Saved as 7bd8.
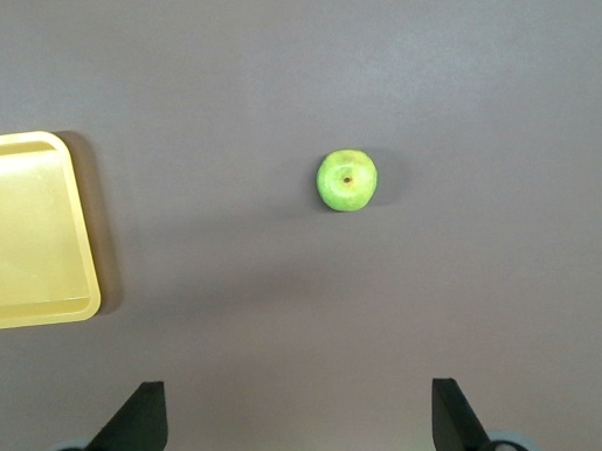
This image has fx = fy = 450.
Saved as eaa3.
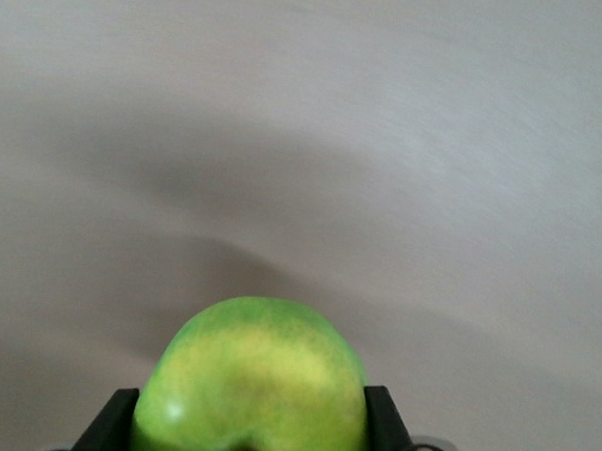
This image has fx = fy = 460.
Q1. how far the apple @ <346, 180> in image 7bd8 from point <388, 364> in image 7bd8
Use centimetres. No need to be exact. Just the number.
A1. 29

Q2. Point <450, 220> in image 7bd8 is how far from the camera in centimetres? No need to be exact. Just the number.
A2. 61

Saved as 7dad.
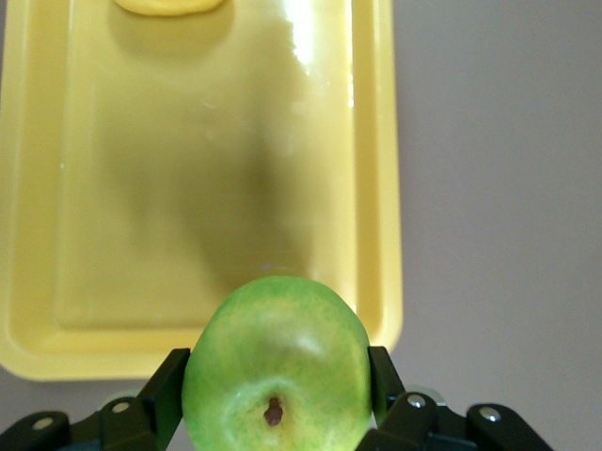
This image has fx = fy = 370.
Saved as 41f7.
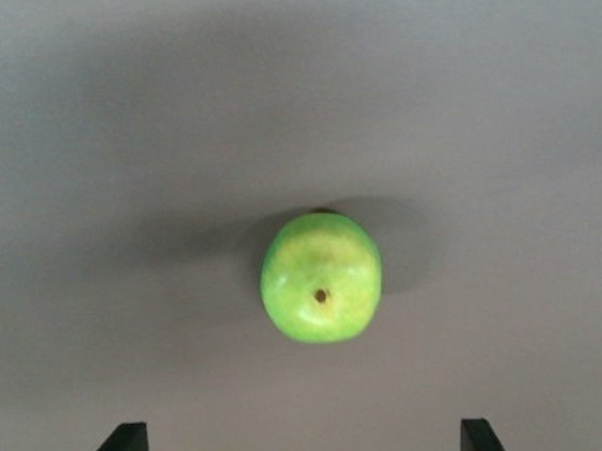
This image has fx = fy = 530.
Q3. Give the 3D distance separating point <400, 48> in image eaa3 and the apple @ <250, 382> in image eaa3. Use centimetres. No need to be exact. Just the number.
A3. 18

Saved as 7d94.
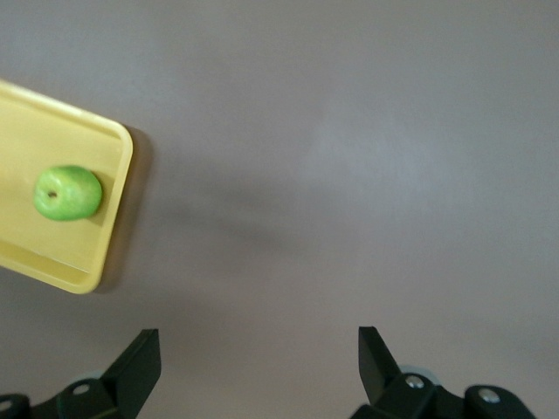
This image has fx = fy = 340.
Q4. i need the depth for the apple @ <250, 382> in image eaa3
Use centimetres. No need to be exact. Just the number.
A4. 13

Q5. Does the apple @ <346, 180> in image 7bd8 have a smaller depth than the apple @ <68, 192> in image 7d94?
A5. no

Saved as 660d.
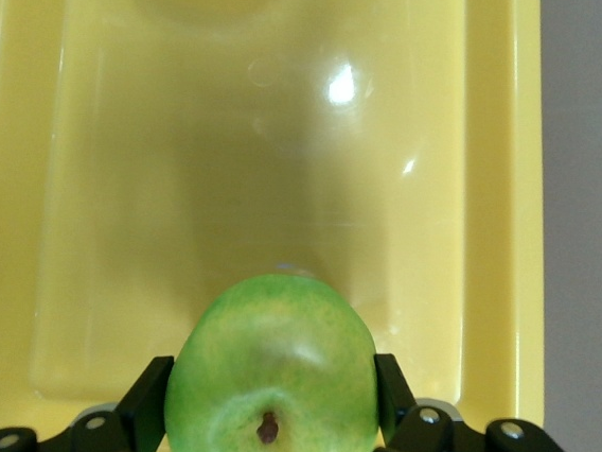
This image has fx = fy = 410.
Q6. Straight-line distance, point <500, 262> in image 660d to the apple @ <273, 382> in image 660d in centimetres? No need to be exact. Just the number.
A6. 13

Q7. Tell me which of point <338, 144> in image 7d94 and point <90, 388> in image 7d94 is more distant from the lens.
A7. point <338, 144> in image 7d94

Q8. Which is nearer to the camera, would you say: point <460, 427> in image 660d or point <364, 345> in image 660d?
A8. point <460, 427> in image 660d

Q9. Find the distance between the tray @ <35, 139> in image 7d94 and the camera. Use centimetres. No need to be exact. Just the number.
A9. 51

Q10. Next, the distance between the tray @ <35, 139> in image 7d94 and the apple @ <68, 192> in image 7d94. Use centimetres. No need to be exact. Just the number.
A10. 14

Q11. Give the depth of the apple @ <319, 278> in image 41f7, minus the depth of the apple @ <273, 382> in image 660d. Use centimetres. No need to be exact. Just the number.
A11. 18

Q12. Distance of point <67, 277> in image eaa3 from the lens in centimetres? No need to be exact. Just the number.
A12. 26

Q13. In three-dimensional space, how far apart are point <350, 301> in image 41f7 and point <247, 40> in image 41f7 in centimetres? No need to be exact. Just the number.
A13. 17

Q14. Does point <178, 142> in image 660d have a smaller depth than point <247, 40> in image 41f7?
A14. yes

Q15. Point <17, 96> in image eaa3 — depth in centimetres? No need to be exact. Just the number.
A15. 25

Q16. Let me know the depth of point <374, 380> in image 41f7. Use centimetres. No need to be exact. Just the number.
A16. 42

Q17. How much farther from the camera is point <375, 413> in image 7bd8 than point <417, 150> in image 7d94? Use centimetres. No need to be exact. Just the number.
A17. 23

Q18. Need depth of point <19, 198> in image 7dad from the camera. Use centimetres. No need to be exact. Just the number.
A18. 23

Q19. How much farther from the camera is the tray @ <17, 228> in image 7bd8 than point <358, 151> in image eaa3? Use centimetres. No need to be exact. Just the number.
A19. 42

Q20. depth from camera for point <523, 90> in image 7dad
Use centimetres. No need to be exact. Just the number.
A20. 30

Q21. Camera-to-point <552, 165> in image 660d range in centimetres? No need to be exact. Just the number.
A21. 22

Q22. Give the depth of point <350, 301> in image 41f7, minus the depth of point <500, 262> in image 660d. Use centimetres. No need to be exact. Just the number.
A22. 12

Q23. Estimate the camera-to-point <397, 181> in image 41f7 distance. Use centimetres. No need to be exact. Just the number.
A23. 35

